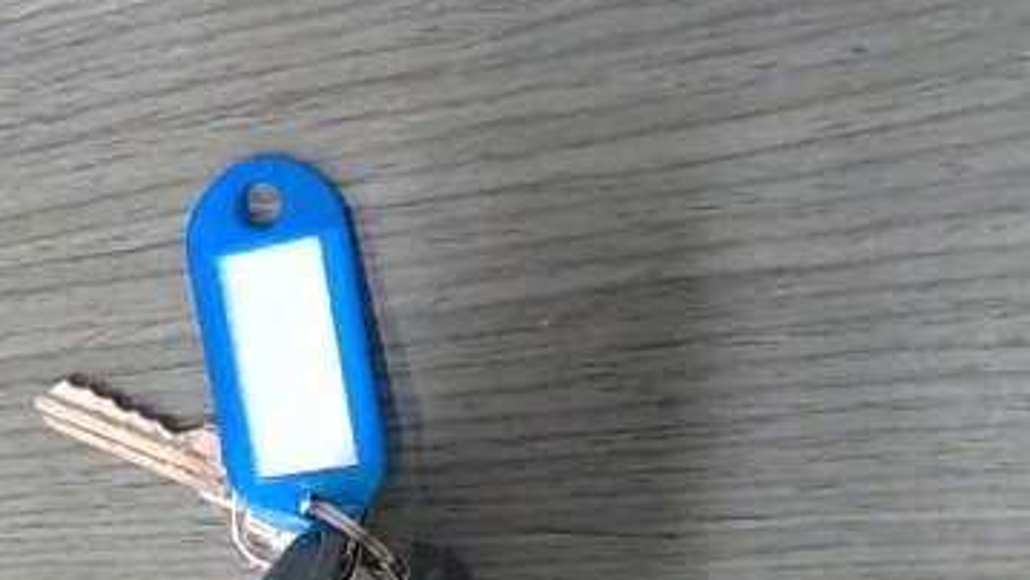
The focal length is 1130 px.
Would the blue tag near (276, 265) be right of centre in a horizontally flipped copy of this image?
=> yes
To push the key near (187, 455) off the farther of the photo's left and right edges, which side of it do I poke, left or right?
=> left
